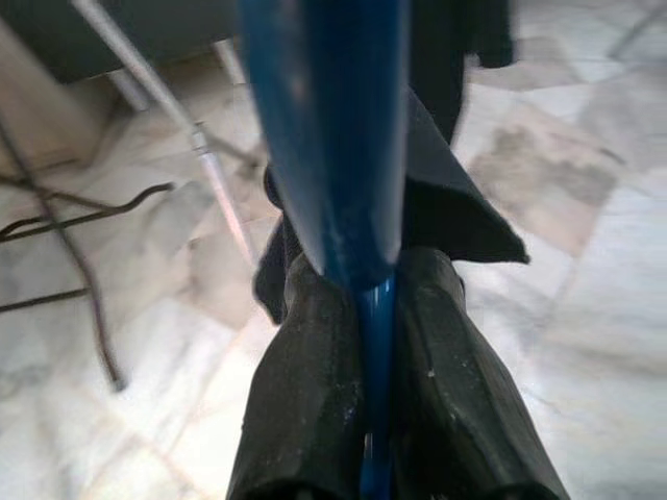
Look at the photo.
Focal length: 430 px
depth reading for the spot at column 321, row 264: 2.9 inches
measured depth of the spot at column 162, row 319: 38.9 inches
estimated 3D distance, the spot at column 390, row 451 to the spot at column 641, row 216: 40.3 inches
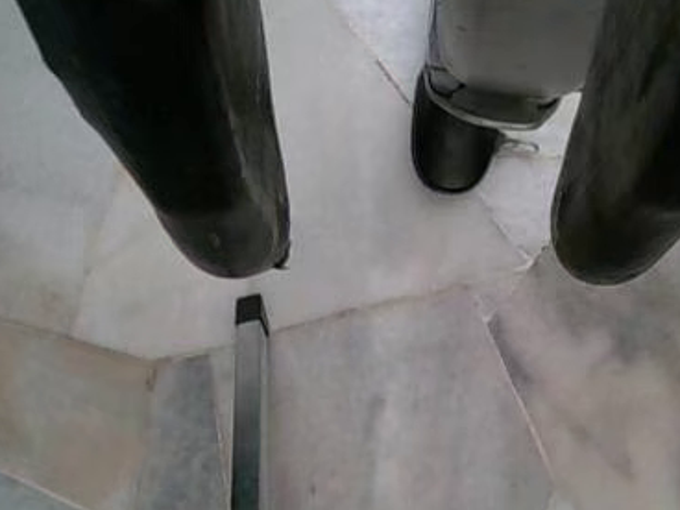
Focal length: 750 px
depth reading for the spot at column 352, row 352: 24.9 inches
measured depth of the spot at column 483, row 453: 24.7 inches
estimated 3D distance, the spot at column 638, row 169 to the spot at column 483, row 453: 23.2 inches
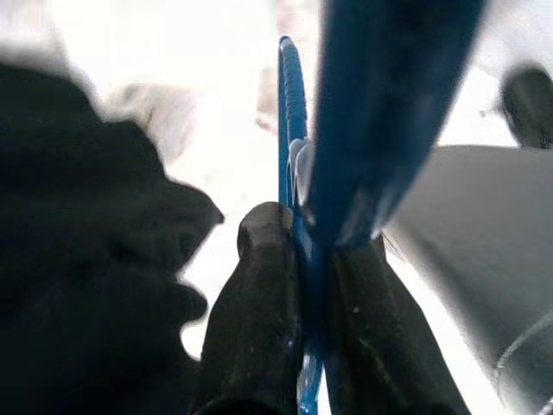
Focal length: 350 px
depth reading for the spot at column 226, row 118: 24.7 inches
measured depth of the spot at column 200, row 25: 23.9 inches
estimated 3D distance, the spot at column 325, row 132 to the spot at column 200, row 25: 25.3 inches
